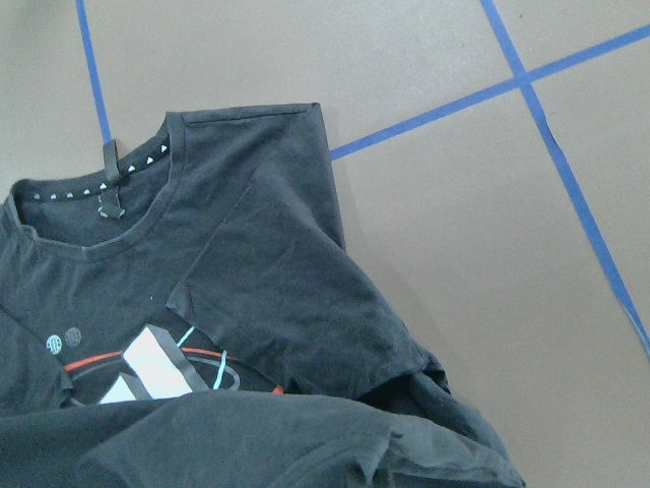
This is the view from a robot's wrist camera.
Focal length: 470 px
Please tell me the depth of the spot at pixel column 403, row 210 as seen from the camera. Report lengths in inches.

16.0 inches

Range to the spot at pixel column 123, row 24, in inches?

20.3 inches

What's the camera depth reading for the spot at pixel column 89, row 208, in inches?

18.8 inches

Determine whether the spot at pixel column 586, row 303 or the spot at pixel column 217, row 260 is closer to the camera.

The spot at pixel column 586, row 303

How much is the distance from the spot at pixel column 394, row 48 to the spot at pixel column 403, row 210, in inches?

6.2 inches

